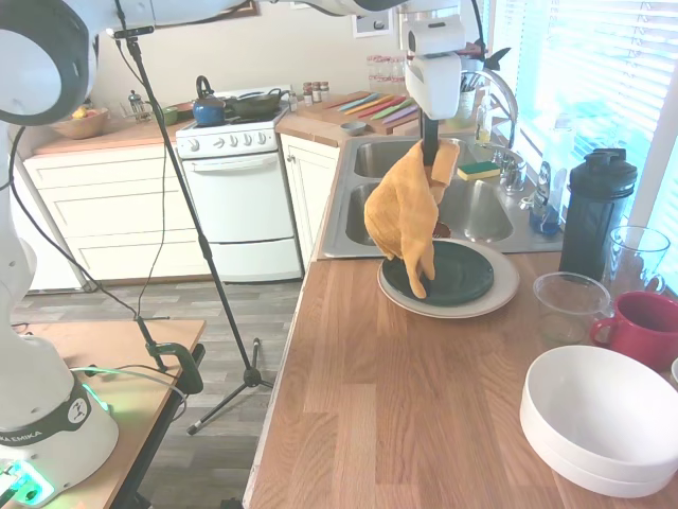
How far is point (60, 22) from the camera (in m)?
0.369
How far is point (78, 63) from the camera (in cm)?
38.6
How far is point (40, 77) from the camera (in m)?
0.361
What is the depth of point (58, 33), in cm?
36.5
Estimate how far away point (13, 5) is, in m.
0.346
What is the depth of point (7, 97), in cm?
35.9
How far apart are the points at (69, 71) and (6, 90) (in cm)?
5.2
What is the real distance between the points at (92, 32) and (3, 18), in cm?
8.7
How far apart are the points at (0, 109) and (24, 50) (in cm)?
5.9
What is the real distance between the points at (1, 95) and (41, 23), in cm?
7.1
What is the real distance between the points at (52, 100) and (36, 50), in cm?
4.1
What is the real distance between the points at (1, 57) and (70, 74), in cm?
4.9
